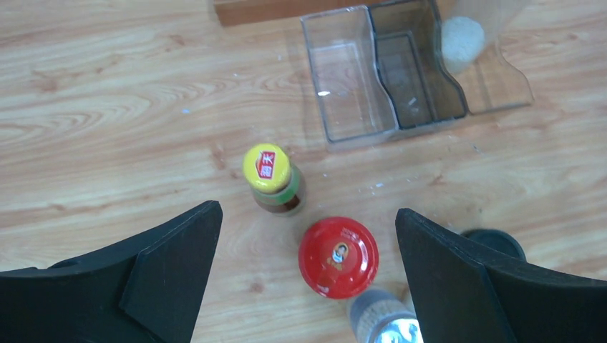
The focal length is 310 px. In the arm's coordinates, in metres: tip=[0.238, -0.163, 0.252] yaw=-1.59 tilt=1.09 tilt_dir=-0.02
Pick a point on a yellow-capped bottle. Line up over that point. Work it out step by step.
Yellow-capped bottle: at (273, 174)
Going straight down, the gripper lands at: (306, 231)
Offset right in the picture ≈ -0.024 m
Offset up in the picture ≈ 0.030 m
Picture right, in the arm's axes = (cos(yaw), sin(yaw)) = (cos(-1.59), sin(-1.59)) = (-0.019, -1.000)
Picture up, in the arm's axes = (-sin(yaw), cos(yaw)) = (1.000, -0.019)
Move = offset right × picture right + offset up × picture up = -0.024 × (-0.019, -1.000) + 0.030 × (1.000, -0.019) = (0.030, 0.023) m
Target = tip + move = (0.238, -0.163) + (0.030, 0.023) = (0.268, -0.140) m
Length of the move = √(0.030² + 0.023²) = 0.038 m
Lined up to begin with (within 0.02 m)? 0.038 ≥ 0.02, so no
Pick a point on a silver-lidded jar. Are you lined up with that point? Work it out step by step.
Silver-lidded jar: at (384, 323)
Going straight down, the gripper lands at: (306, 231)
Offset right in the picture ≈ 0.060 m
Offset up in the picture ≈ -0.073 m
Picture right, in the arm's axes = (cos(yaw), sin(yaw)) = (cos(-1.59), sin(-1.59)) = (-0.019, -1.000)
Picture up, in the arm's axes = (-sin(yaw), cos(yaw)) = (1.000, -0.019)
Move = offset right × picture right + offset up × picture up = 0.060 × (-0.019, -1.000) + (-0.073) × (1.000, -0.019) = (-0.074, -0.059) m
Target = tip + move = (0.238, -0.163) + (-0.074, -0.059) = (0.164, -0.222) m
Length of the move = √((-0.074)² + (-0.059)²) = 0.095 m
Lined up (within 0.02 m)? 0.095 ≥ 0.02, so no
